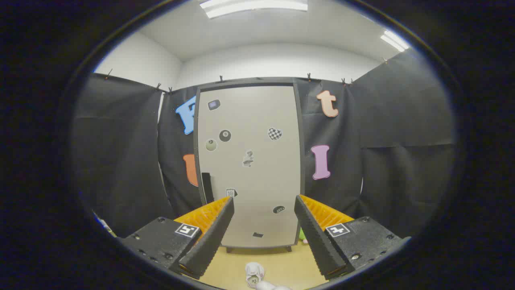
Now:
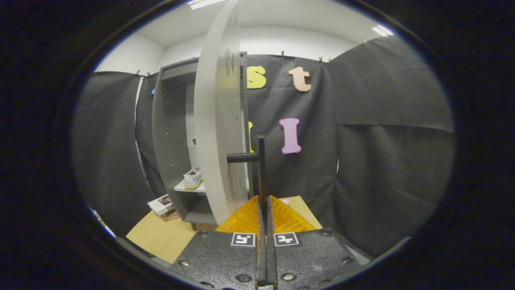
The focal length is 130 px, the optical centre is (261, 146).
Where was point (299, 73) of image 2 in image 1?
[326, 97]
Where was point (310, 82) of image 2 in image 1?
[337, 107]
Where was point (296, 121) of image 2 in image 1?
[326, 147]
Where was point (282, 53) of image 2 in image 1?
[309, 75]
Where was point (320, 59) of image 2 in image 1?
[343, 80]
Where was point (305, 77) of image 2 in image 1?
[332, 102]
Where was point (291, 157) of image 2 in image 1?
[321, 182]
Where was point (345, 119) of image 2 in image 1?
[369, 143]
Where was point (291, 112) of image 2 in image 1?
[321, 139]
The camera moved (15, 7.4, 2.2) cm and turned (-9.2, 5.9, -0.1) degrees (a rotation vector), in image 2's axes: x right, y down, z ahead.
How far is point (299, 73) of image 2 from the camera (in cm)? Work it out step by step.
Match in image 1: (326, 97)
Lens distortion: too large to triangulate
Estimated depth ≈ 88.7 cm
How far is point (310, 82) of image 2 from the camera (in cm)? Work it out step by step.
Match in image 1: (337, 107)
Lens distortion: too large to triangulate
Estimated depth ≈ 90.5 cm
